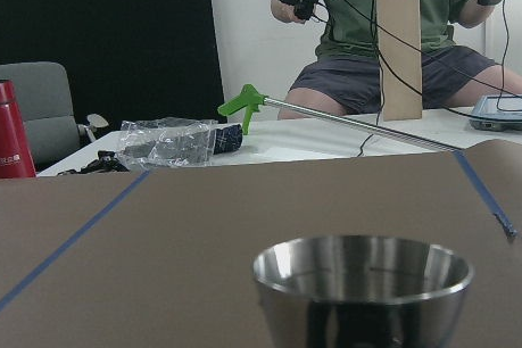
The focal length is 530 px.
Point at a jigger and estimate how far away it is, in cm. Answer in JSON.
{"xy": [362, 308], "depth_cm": 16.4}
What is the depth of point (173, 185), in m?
0.641
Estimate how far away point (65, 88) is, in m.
2.336
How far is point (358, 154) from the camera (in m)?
1.043
